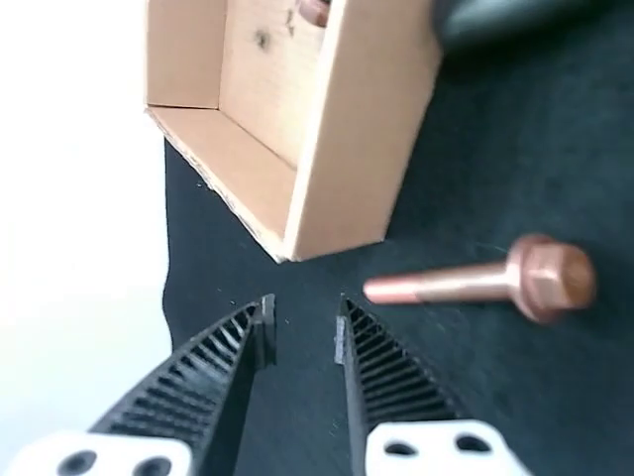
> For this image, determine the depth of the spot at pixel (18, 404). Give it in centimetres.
35 centimetres
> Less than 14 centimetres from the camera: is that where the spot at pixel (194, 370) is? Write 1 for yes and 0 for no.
1
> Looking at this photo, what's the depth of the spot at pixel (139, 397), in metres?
0.09 metres
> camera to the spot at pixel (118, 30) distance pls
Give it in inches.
13 inches
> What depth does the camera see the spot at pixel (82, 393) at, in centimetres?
37 centimetres
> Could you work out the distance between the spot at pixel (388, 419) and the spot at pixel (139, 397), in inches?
2 inches
